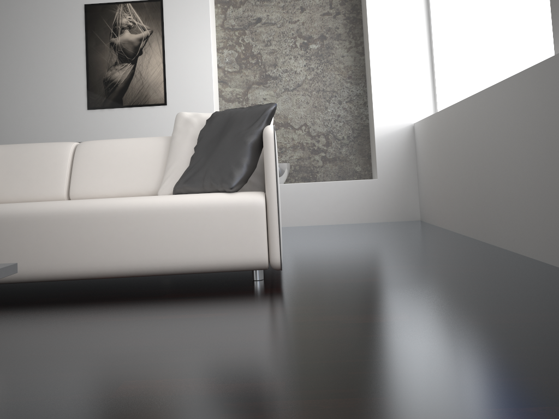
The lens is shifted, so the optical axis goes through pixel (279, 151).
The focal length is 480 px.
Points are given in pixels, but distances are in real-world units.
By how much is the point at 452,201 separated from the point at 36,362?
2.83 m

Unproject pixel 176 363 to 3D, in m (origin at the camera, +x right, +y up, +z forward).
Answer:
(-0.25, -0.50, 1.15)

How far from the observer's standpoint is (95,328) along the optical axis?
1468 millimetres

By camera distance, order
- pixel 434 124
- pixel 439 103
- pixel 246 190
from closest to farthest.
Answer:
pixel 246 190 < pixel 434 124 < pixel 439 103

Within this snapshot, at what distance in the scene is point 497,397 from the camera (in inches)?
35.0

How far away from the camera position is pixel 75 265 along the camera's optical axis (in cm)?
196

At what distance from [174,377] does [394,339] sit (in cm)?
56

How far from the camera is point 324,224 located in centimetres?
432

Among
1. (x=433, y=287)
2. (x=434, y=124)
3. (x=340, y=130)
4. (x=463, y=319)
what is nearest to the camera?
(x=463, y=319)

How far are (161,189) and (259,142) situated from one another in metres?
0.65

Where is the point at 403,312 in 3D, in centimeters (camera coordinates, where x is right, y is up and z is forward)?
(38, -49, 147)

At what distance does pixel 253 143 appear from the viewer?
2.10m

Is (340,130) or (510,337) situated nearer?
(510,337)

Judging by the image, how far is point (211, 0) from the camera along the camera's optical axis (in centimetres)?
460

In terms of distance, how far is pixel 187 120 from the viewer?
262 centimetres

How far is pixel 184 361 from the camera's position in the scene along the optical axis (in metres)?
1.16

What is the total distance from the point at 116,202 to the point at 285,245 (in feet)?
4.58

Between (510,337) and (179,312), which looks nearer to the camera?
(510,337)

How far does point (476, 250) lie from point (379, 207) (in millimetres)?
1770

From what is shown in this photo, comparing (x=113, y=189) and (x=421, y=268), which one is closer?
(x=421, y=268)

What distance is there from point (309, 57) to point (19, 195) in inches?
117

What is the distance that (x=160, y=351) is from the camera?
1.24 metres

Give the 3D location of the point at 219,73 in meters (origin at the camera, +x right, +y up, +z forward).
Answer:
(-0.59, 0.77, 4.72)
